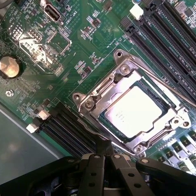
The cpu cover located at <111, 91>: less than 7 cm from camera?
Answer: no
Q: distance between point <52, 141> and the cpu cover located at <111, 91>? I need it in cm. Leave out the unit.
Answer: 8.6
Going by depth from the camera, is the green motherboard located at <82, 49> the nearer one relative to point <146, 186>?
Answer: no
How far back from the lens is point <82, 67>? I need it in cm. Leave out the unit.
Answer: 14.8
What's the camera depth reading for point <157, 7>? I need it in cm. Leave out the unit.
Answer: 11.7
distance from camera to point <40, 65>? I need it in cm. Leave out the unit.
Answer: 14.9
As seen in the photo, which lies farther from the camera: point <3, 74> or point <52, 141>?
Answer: point <52, 141>
